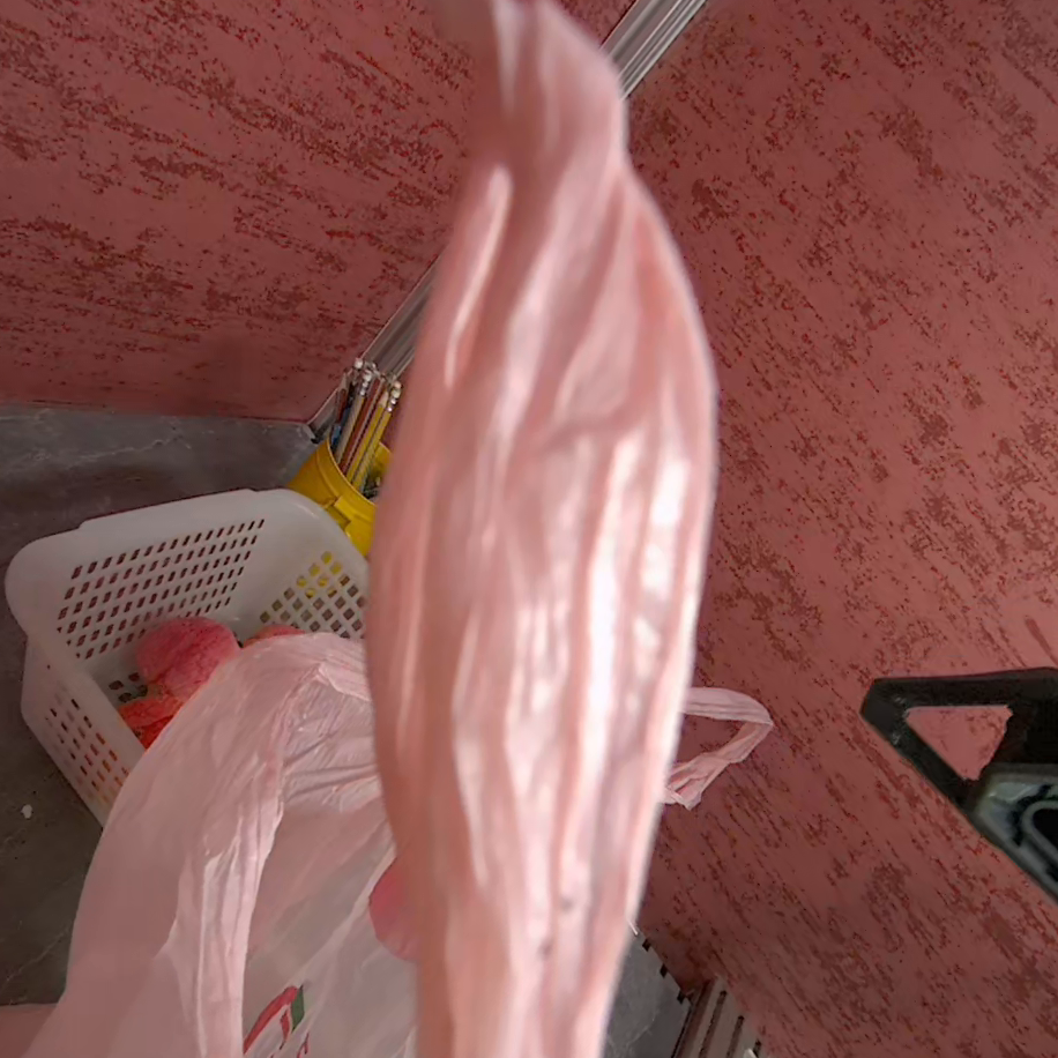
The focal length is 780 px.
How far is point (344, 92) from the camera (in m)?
0.56
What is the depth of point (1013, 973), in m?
0.72
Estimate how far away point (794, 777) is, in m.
0.77
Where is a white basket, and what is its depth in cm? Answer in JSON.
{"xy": [250, 559], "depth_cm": 58.3}
